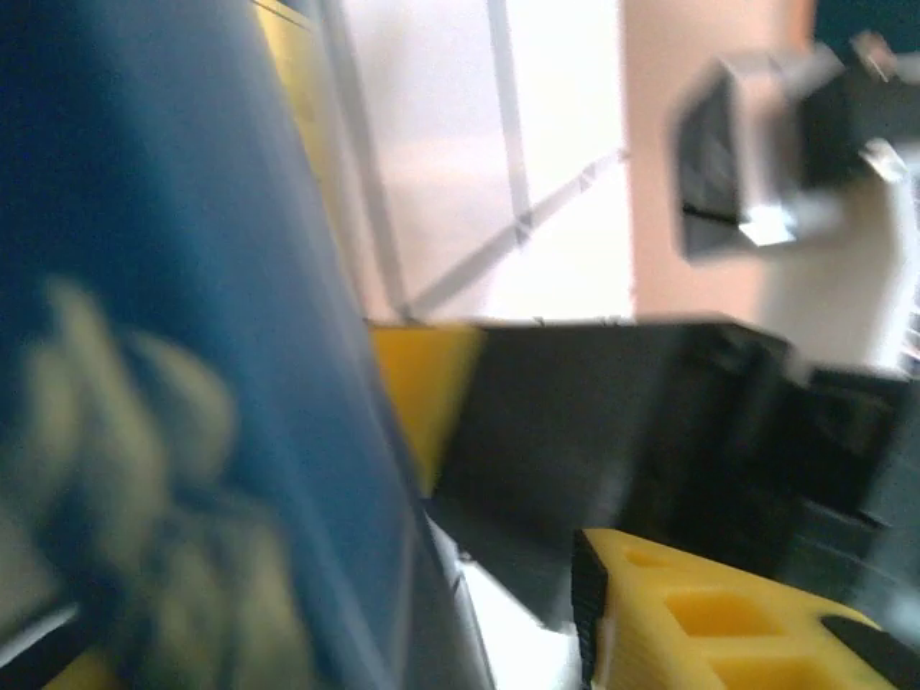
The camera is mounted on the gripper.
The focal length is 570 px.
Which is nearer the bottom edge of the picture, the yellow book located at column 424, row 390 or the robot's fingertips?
The robot's fingertips are nearer the bottom of the picture than the yellow book located at column 424, row 390.
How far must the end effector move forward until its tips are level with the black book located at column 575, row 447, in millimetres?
About 9mm, forward only.
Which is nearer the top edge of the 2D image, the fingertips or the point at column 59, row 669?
The fingertips are nearer the top of the 2D image than the point at column 59, row 669.
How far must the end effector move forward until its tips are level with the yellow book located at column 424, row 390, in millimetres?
About 20mm, forward only.
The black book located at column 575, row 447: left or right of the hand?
It's right for the black book located at column 575, row 447.
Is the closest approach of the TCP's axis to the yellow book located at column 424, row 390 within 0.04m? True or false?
True
